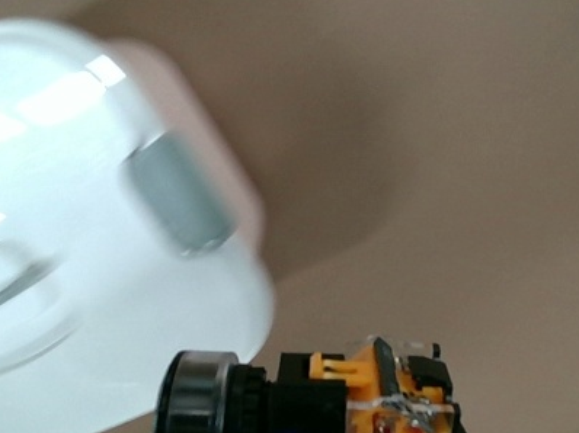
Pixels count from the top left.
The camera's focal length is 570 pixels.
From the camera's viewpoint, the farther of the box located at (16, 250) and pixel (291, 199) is pixel (291, 199).
